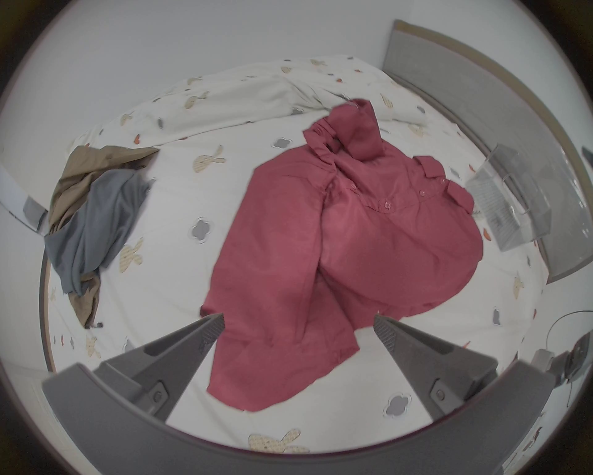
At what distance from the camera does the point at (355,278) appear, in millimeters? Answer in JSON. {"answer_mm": 173}
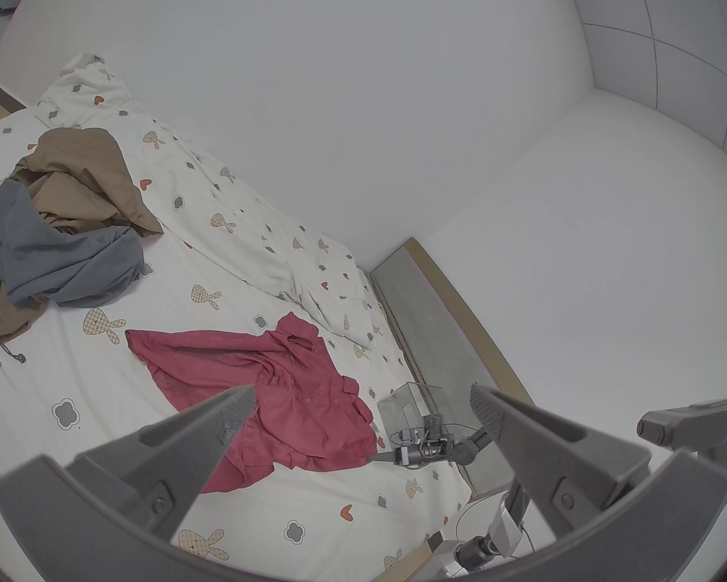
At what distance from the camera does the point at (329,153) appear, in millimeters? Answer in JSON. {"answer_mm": 1000}
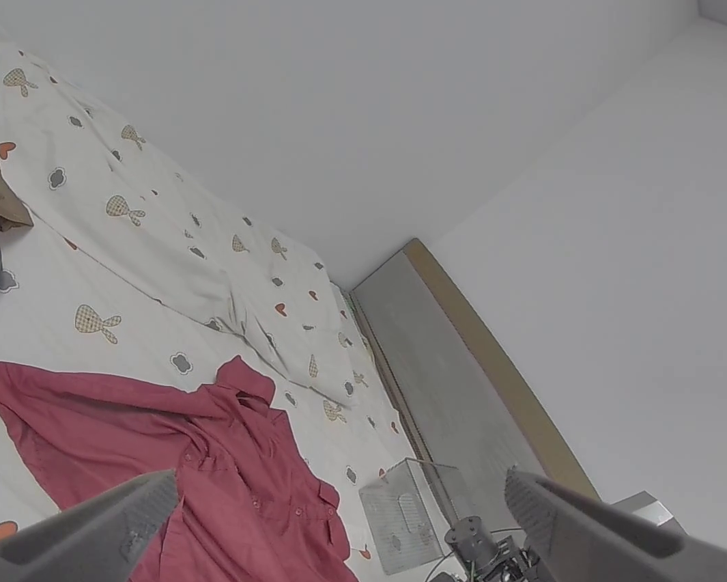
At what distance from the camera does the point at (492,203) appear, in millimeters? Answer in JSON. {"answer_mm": 1623}
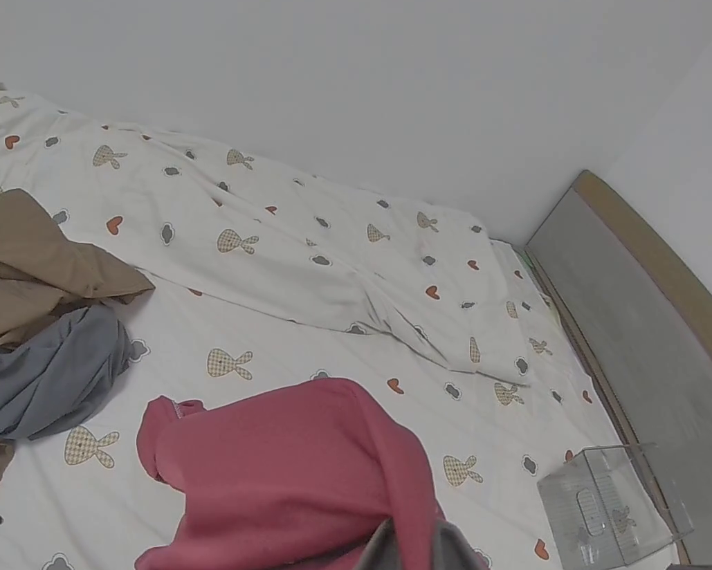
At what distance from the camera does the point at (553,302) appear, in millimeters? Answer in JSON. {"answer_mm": 1194}
